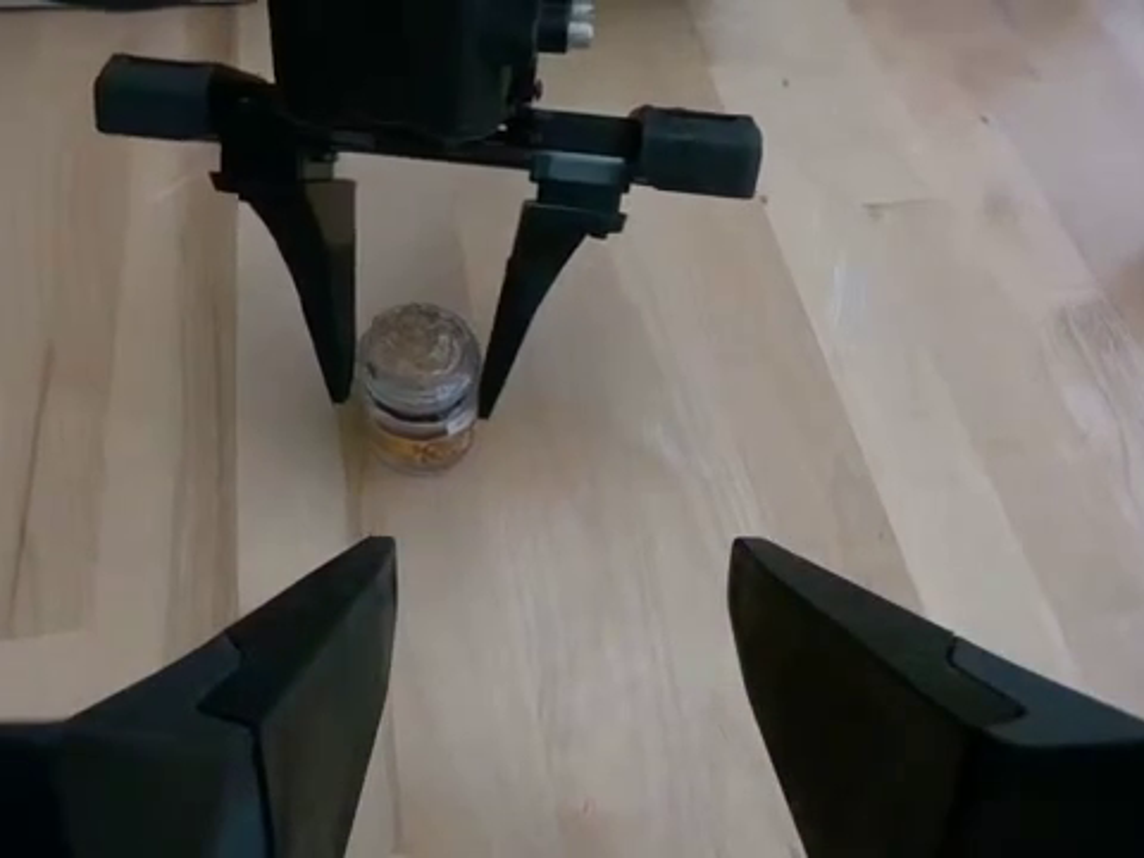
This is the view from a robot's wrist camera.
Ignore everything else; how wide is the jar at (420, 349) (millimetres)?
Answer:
about 35 millimeters
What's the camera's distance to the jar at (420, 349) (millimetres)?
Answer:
about 237 millimeters
